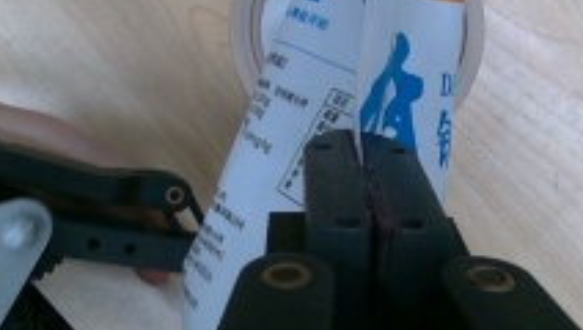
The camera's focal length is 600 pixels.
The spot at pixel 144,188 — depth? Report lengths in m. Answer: It's about 0.168 metres away.
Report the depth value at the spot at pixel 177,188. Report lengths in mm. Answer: Depth: 174 millimetres.
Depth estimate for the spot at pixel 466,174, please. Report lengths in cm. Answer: Around 27.8 centimetres.
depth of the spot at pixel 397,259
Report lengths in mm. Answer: The depth is 81 millimetres.
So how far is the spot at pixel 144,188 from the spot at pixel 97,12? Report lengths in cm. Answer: Roughly 13.9 centimetres in a straight line.
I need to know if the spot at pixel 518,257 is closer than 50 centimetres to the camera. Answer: Yes
